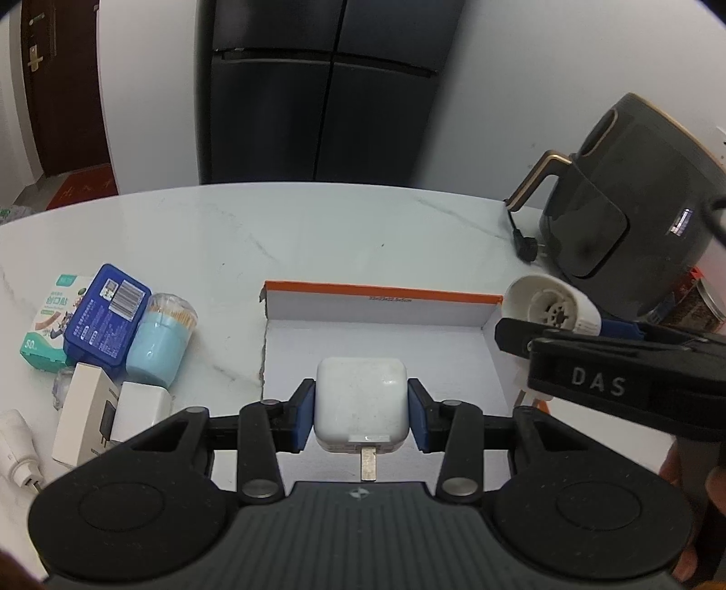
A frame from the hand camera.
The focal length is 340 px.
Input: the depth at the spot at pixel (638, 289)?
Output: It's roughly 35.6 centimeters from the lens.
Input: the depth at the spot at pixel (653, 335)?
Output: It's roughly 14.2 centimeters from the lens.
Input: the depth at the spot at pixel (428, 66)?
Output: It's roughly 97.5 centimeters from the lens.
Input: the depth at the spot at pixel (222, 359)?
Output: It's roughly 27.1 centimeters from the lens.
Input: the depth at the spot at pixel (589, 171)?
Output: It's roughly 35.3 centimeters from the lens.
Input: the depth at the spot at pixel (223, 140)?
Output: It's roughly 102.1 centimeters from the lens.
